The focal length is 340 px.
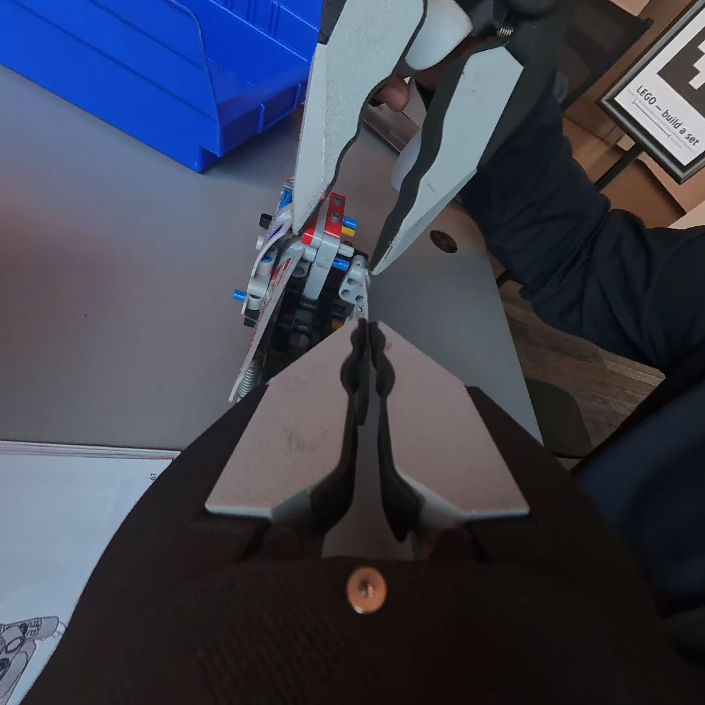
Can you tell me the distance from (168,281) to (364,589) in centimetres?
21.7

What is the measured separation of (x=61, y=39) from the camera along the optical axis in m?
0.228

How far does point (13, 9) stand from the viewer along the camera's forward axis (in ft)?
0.734

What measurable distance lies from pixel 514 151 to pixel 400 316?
0.166 m

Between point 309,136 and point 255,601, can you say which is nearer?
point 255,601

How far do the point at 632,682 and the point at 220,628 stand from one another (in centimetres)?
5.3

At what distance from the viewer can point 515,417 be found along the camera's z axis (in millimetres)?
267

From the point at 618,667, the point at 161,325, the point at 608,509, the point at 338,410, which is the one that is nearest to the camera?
the point at 618,667

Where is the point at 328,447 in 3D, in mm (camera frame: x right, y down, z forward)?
(-5, 22, 77)

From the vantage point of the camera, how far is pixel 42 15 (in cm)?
22.0

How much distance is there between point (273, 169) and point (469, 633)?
1.166 feet

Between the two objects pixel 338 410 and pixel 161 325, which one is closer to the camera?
pixel 338 410

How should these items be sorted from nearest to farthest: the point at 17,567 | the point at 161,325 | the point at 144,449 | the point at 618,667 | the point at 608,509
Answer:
the point at 618,667 < the point at 17,567 < the point at 144,449 < the point at 161,325 < the point at 608,509

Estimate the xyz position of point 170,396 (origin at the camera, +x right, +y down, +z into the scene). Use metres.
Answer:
(-0.095, 0.023, 0.182)

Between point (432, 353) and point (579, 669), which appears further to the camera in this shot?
point (432, 353)

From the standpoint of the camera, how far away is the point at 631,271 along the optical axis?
0.996ft

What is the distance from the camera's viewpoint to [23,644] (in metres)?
0.121

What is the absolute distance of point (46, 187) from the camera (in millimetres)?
221

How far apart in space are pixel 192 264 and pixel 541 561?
24.2 centimetres

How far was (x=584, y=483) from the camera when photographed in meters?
0.276

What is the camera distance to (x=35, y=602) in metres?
0.127

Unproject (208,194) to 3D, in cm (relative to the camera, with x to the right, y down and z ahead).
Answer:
(-11.1, -12.3, 27.1)

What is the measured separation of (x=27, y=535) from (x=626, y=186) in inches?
207.10
